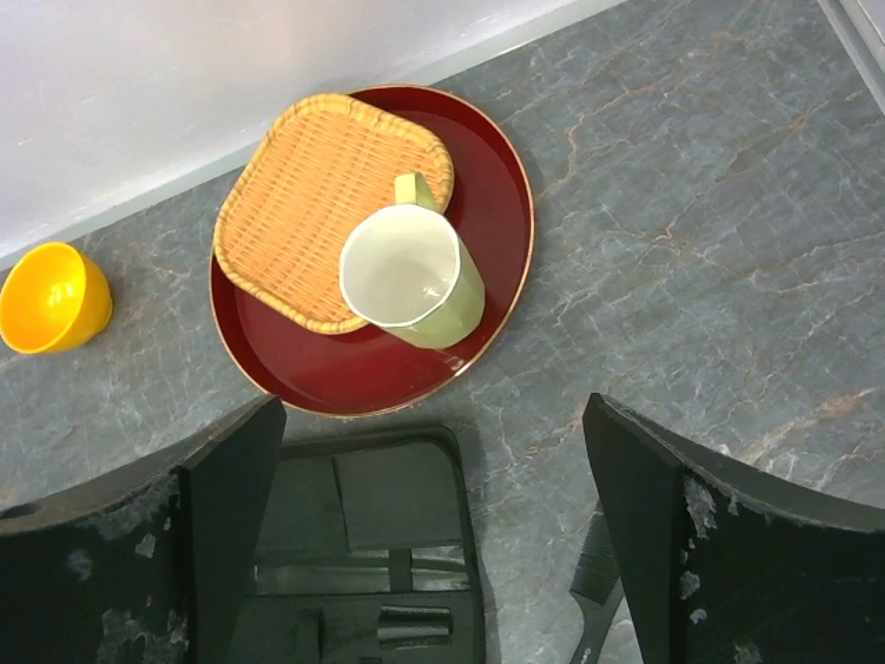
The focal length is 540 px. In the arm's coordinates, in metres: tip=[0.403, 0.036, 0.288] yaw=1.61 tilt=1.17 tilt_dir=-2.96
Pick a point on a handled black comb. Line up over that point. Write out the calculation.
Handled black comb: at (598, 591)
Where the gripper would land: (549, 459)
Gap right in the image ≈ 0.028 m
Gap up in the image ≈ -0.089 m
Image right, in the arm's axes = (cos(yaw), sin(yaw)) = (cos(1.61), sin(1.61)) = (-0.039, 0.999)
Image up, in the arm's axes = (-sin(yaw), cos(yaw)) = (-0.999, -0.039)
Move = gap right * image right + gap up * image up = 0.028 * (-0.039, 0.999) + (-0.089) * (-0.999, -0.039) = (0.088, 0.031) m
New position = tip + move = (0.403, 0.036) + (0.088, 0.031) = (0.491, 0.067) m
Length of the move = sqrt(0.088^2 + 0.031^2) = 0.093 m
Lined up already (within 0.02 m)? 0.093 >= 0.02, so no
